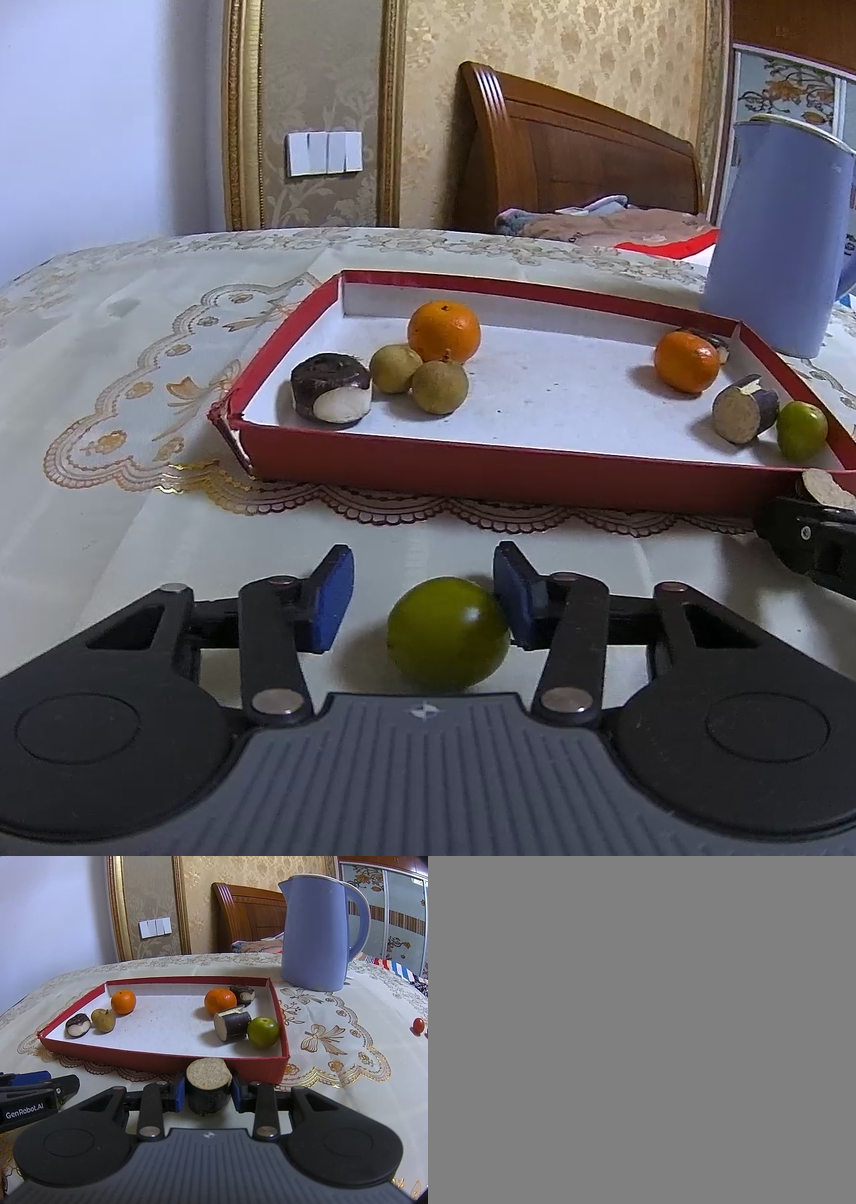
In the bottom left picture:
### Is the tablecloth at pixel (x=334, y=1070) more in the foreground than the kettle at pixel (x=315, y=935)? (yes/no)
Yes

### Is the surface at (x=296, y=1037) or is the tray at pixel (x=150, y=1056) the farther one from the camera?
surface at (x=296, y=1037)

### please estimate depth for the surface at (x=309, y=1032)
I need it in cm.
22.9

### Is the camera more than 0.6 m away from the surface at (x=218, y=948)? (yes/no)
Yes

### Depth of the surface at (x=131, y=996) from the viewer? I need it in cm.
29.8

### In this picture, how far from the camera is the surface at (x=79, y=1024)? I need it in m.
0.250

